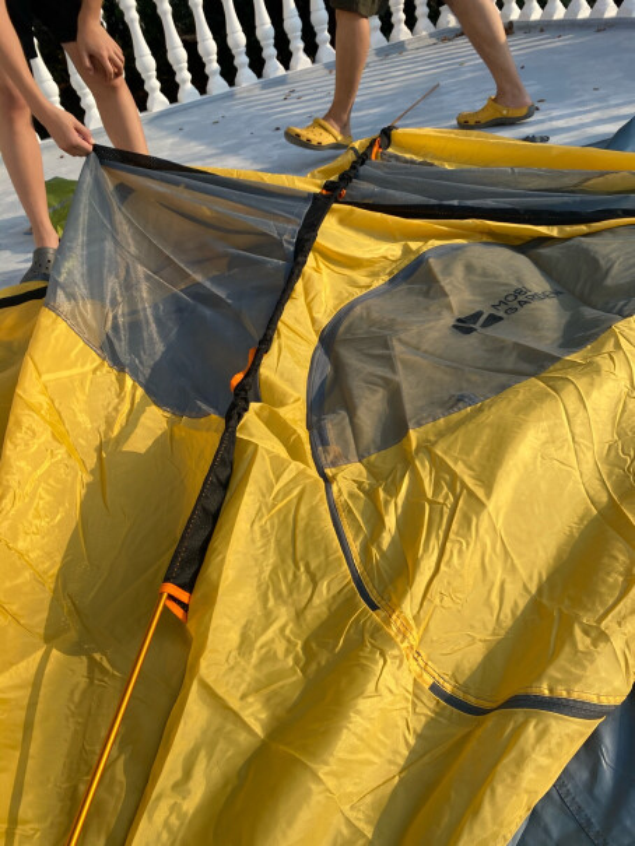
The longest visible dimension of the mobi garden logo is 0.24m.
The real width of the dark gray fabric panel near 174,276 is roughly 0.54m.
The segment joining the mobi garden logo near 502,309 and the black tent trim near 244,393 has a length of 0.57m.
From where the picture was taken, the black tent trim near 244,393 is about 2.29m away.
